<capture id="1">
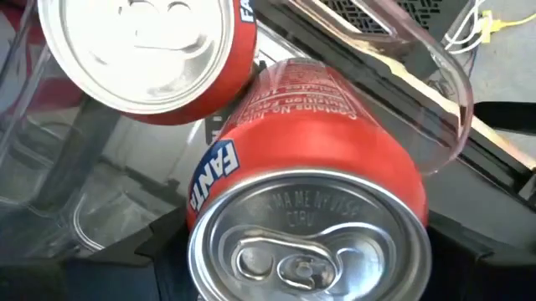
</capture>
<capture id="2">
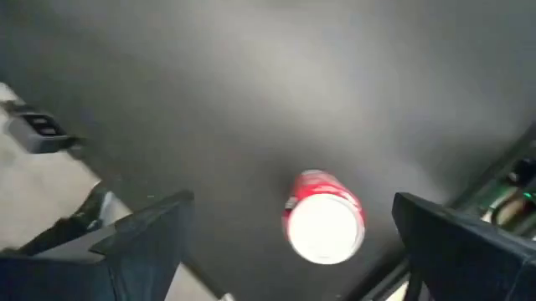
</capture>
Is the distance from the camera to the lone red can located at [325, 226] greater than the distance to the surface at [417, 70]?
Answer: No
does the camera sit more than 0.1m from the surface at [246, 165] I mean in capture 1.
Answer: No
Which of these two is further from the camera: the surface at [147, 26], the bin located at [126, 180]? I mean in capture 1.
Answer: The bin located at [126, 180] is the farther one.
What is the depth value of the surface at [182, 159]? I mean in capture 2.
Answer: About 0.342m.
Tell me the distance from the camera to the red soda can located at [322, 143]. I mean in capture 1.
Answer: It's about 0.064m away.
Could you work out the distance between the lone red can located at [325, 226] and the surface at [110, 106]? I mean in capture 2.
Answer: Straight line: 0.312m.
